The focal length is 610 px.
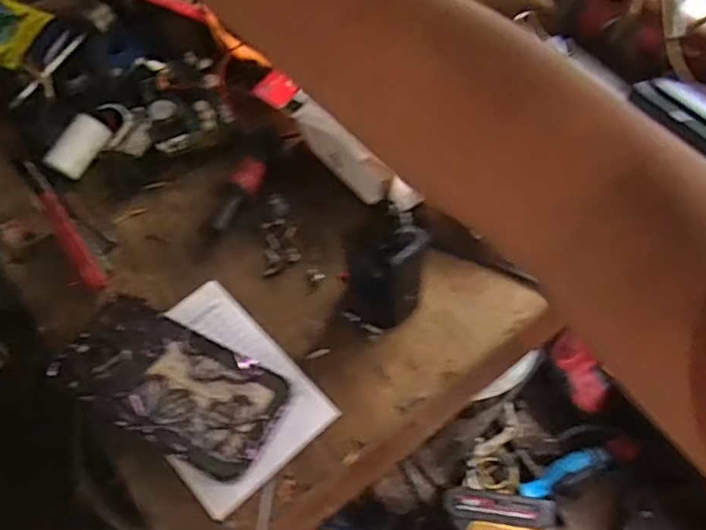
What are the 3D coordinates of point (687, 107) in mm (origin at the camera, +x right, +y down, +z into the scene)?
(298, -140, 523)

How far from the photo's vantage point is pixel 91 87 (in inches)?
22.94

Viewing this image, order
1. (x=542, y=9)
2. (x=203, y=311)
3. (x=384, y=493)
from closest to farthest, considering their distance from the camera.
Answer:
1. (x=203, y=311)
2. (x=542, y=9)
3. (x=384, y=493)

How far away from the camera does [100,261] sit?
1.617 ft

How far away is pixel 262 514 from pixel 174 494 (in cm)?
5.9

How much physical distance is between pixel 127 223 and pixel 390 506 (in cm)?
43.3

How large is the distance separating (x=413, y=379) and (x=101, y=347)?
224 millimetres

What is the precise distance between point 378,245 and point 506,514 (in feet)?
1.16

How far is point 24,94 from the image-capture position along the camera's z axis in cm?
57.5

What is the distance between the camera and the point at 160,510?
15.71 inches

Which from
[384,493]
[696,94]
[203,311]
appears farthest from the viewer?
[384,493]

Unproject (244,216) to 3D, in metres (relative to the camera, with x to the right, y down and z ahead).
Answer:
(-0.090, -0.040, 0.514)

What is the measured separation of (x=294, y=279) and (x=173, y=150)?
0.565 ft

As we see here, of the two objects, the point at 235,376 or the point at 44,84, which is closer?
the point at 235,376

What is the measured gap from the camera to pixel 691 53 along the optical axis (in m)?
0.55

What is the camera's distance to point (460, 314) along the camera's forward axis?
467 mm

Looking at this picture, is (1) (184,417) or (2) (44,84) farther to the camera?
(2) (44,84)

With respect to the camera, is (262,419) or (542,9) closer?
(262,419)

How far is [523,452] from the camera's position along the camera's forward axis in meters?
0.71

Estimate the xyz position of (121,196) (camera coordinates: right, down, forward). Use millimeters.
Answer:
(-198, -59, 537)

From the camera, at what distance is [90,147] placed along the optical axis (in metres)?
0.54

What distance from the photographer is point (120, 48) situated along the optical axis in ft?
2.00

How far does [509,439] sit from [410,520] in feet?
0.49
